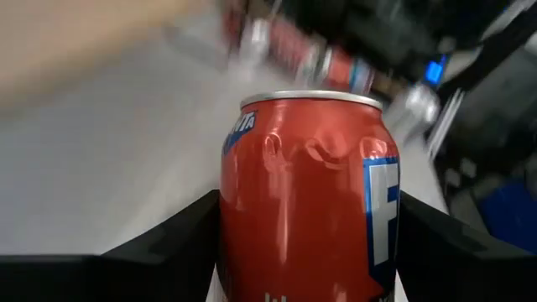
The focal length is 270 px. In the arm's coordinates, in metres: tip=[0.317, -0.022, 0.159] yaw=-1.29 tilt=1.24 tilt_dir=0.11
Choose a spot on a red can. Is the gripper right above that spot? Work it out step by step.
Red can: pixel (306, 197)
Going straight down, the gripper lands at: (296, 201)
Offset right in the image ≈ -0.014 m (measured in the arm's xy plane; from this camera angle, the point appears right of the landing spot)
Offset up in the image ≈ -0.022 m
Image right, in the arm's axes = (cos(yaw), sin(yaw)) = (cos(-1.29), sin(-1.29)) = (0.277, -0.961)
Image up, in the arm's axes = (-sin(yaw), cos(yaw)) = (0.961, 0.277)
Move = offset right × image right + offset up × image up = -0.014 × (0.277, -0.961) + (-0.022) × (0.961, 0.277) = (-0.025, 0.007) m
Target = tip + move = (0.317, -0.022) + (-0.025, 0.007) = (0.292, -0.015) m
Distance to move = √((-0.025)² + 0.007²) = 0.026 m
Lined up (within 0.02 m)? 0.026 ≥ 0.02, so no
